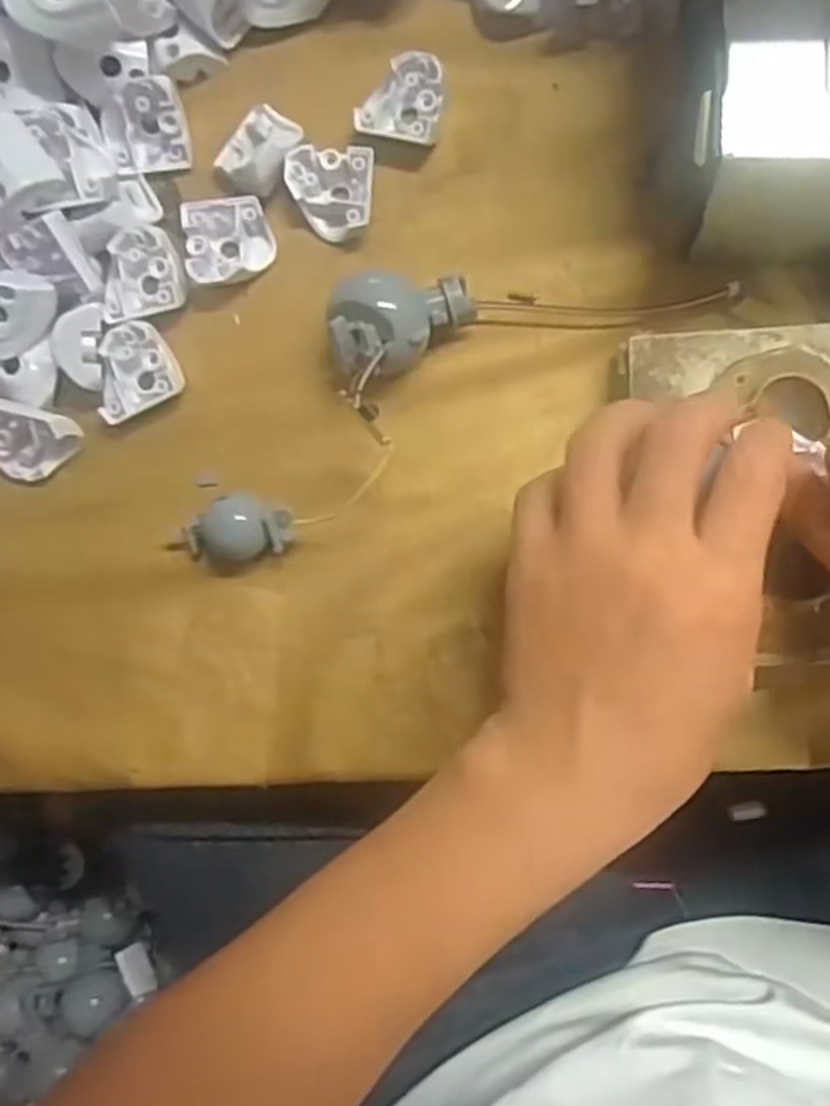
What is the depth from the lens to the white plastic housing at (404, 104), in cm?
33.6
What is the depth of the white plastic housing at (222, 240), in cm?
33.5
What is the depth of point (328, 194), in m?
0.329
